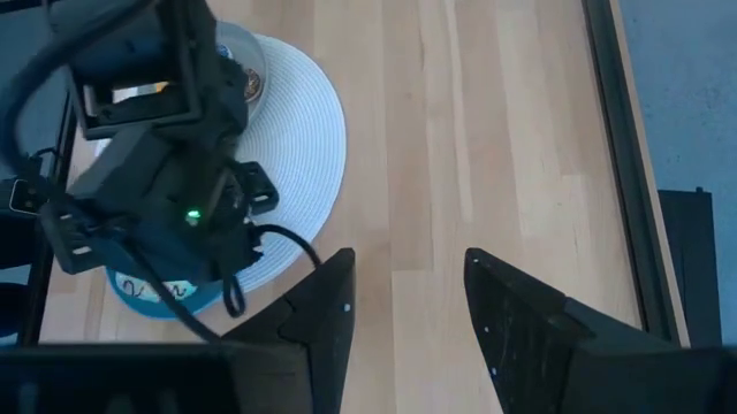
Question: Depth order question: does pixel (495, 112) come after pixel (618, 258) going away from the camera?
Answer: Yes.

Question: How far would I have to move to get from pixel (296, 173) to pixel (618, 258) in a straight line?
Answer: Roughly 36.9 centimeters in a straight line.

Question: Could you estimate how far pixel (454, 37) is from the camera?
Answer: That's 47.1 centimeters.

